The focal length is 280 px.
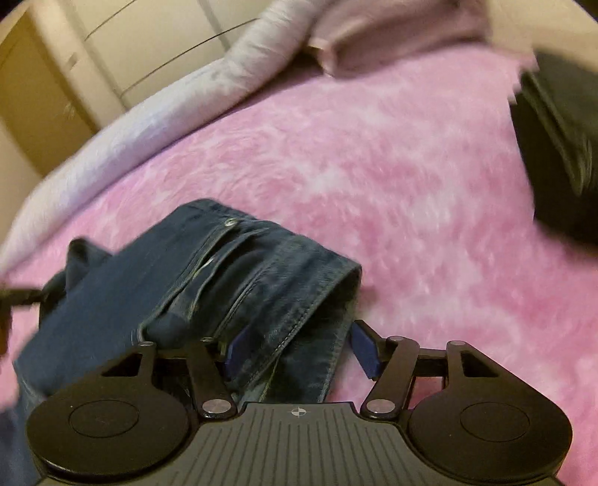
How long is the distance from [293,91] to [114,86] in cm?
167.8

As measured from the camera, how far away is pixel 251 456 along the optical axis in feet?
0.140

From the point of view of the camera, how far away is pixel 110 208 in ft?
1.650

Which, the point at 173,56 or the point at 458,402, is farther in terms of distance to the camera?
the point at 173,56

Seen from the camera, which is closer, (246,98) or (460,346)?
(460,346)

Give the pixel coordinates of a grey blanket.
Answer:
(179,97)

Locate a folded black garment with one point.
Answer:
[557, 150]

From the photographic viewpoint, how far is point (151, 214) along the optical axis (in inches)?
15.25

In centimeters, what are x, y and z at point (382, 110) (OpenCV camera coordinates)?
(11.4, -21.4, 34.6)

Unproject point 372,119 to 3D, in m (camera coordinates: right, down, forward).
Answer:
(0.095, -0.192, 0.336)

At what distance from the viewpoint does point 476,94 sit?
31.2 cm

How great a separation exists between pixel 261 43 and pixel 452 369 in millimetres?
656

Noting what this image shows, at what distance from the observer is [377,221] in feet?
0.722

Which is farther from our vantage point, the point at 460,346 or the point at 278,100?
the point at 278,100

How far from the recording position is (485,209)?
0.191 meters

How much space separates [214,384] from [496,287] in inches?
6.83

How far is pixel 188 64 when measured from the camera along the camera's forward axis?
4.382 ft

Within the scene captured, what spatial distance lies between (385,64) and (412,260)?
53.0cm

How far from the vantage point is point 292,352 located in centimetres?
14.2
